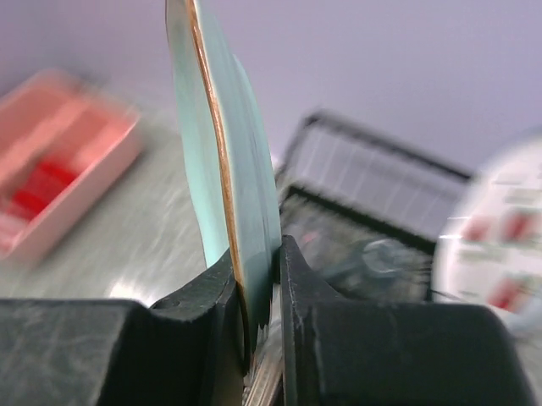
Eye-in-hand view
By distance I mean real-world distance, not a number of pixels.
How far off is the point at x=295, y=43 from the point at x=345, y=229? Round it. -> roughly 0.32 meters
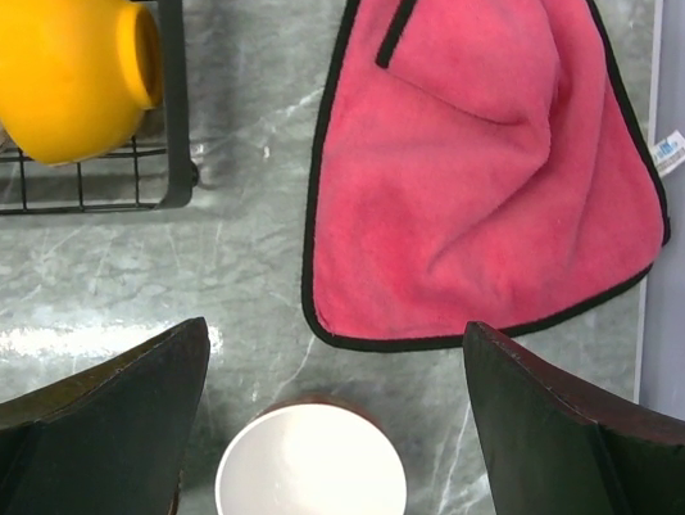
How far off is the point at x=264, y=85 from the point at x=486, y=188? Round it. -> roughly 0.16 meters
